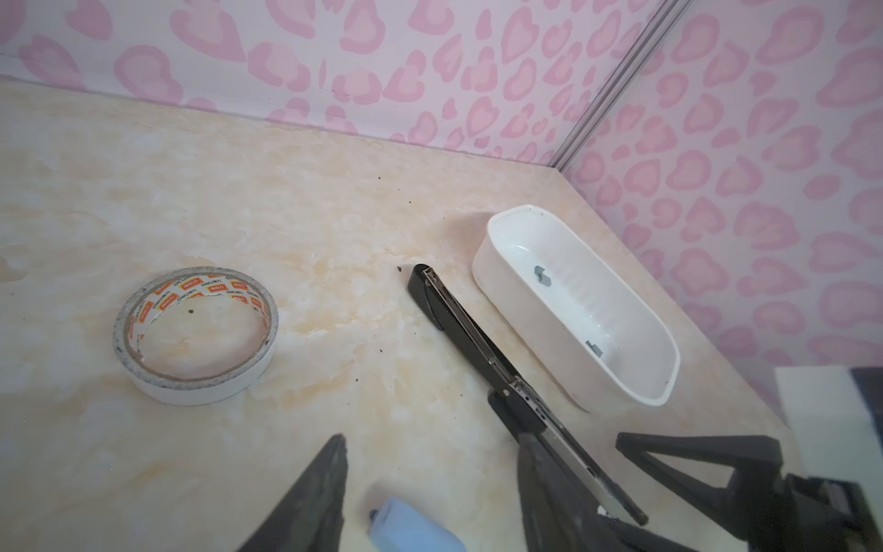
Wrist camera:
Prompt: Where does the white tray at [617, 386] sit laterally compared with the fingertips? Round it.
Response: 0.17 metres to the right

Prompt: By how much should the gripper move forward to bring its tips level with the white tray at [617, 386]? Round it.
Response: ~0.14 metres

